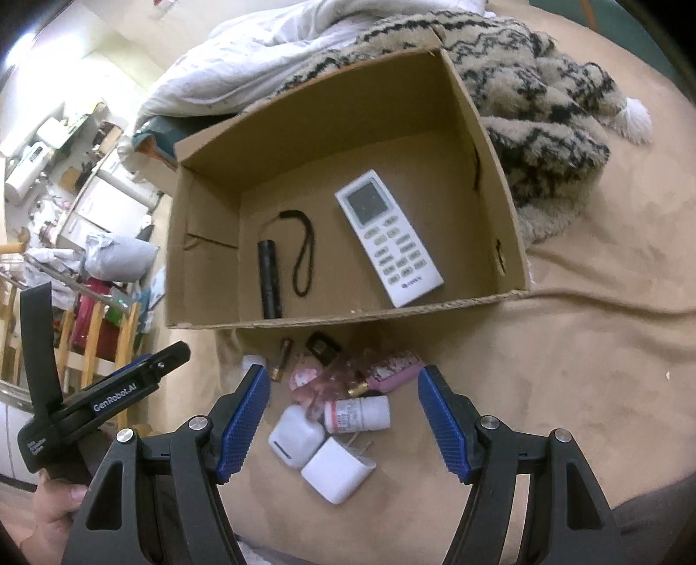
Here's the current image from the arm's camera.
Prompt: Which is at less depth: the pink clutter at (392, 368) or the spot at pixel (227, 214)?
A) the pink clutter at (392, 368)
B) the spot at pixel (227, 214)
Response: A

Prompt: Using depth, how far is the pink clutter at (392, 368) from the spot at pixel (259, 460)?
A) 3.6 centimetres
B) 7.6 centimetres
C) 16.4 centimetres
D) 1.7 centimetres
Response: C

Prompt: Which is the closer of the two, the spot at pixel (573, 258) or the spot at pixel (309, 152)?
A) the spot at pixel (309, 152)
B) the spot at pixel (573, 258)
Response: B

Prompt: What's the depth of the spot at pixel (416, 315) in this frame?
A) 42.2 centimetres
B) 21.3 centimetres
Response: B

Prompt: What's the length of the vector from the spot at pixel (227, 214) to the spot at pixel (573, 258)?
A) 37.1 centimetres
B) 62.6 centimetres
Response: A

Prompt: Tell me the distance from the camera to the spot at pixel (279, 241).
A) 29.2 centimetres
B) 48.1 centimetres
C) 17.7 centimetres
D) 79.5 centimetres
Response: A

